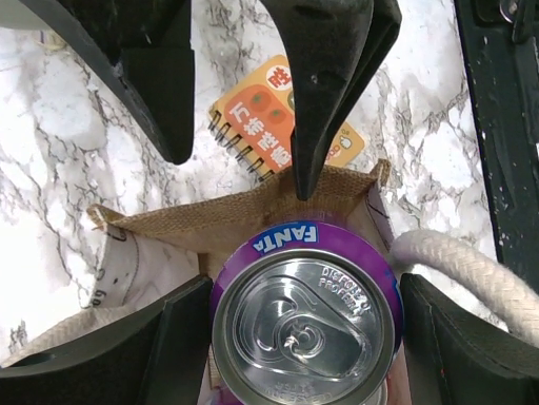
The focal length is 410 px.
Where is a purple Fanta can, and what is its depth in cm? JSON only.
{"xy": [308, 312], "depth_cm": 12.1}
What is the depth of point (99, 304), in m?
0.172
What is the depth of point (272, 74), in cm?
33.0
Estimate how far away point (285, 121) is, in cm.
32.7
